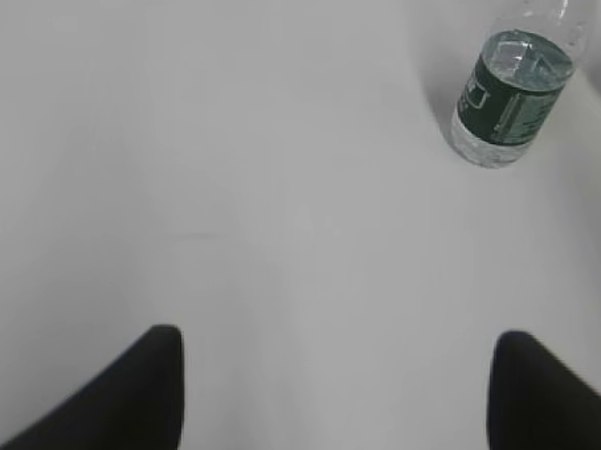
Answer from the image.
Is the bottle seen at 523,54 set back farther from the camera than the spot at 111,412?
yes
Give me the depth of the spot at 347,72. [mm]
It's about 490 millimeters away.
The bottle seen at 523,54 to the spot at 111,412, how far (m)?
0.349 meters
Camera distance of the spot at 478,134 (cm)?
Depth: 42.9 centimeters.
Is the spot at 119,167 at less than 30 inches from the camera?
yes
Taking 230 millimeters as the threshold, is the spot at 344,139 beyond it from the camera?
yes
